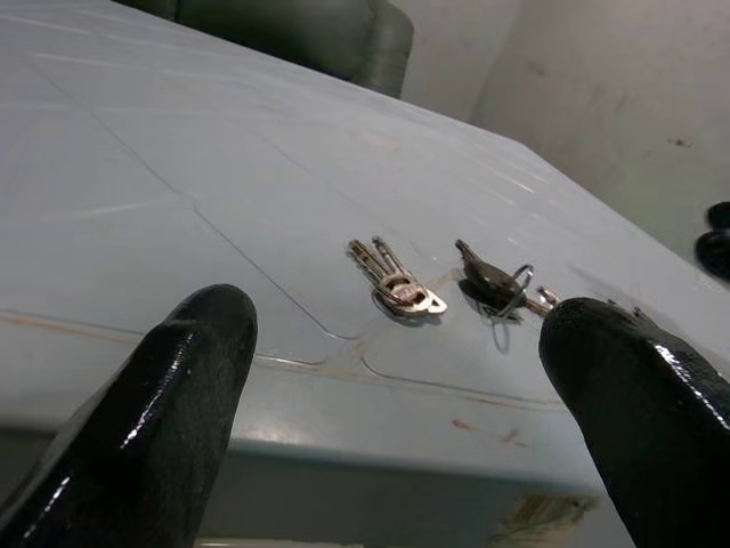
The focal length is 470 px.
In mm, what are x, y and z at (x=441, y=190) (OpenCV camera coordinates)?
(61, -72, 400)

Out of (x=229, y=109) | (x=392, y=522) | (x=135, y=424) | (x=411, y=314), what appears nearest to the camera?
(x=135, y=424)

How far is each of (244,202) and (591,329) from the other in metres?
0.190

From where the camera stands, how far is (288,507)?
12.4 cm

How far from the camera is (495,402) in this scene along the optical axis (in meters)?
0.169

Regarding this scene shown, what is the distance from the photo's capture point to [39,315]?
125 mm

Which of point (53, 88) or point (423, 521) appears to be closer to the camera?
point (423, 521)

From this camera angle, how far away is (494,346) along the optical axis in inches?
7.99

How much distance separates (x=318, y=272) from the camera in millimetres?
203

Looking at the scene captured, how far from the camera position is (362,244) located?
0.764 feet

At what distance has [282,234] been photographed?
22.1 cm

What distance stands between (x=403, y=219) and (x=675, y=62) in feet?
3.276

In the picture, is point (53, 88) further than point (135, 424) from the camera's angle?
Yes

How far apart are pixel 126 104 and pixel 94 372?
9.81 inches

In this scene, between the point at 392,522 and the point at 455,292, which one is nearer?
the point at 392,522

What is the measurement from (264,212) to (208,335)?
6.58 inches

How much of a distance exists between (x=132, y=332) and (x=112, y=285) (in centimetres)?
2.4

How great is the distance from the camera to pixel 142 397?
6.0 centimetres

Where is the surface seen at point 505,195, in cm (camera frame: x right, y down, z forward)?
(13.5, -7.8, 46.4)

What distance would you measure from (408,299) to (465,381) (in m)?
0.044

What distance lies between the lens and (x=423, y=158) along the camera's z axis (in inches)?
18.94

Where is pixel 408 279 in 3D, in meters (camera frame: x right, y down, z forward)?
(0.017, 0.003, 0.212)

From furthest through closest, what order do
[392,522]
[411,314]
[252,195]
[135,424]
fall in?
[252,195], [411,314], [392,522], [135,424]
